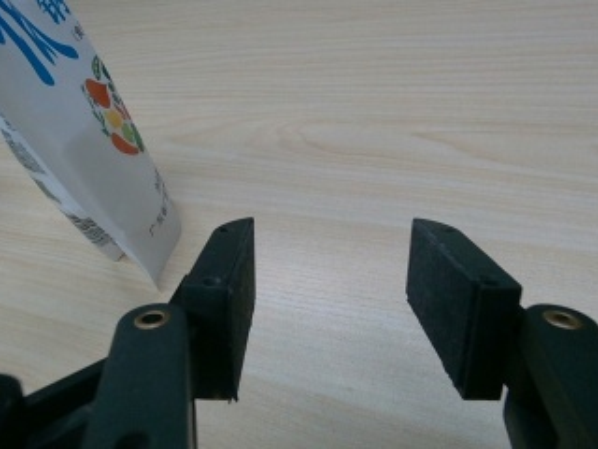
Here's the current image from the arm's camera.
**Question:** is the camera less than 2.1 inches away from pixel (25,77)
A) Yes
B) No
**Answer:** B

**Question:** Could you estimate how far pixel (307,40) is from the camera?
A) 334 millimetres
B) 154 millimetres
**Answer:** A

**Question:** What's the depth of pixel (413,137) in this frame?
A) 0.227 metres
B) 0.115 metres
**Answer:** A

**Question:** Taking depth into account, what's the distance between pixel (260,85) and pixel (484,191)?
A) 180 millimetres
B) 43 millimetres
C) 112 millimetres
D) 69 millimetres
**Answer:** A

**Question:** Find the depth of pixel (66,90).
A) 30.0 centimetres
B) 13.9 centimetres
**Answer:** B

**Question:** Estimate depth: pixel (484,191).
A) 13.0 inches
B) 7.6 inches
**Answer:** B

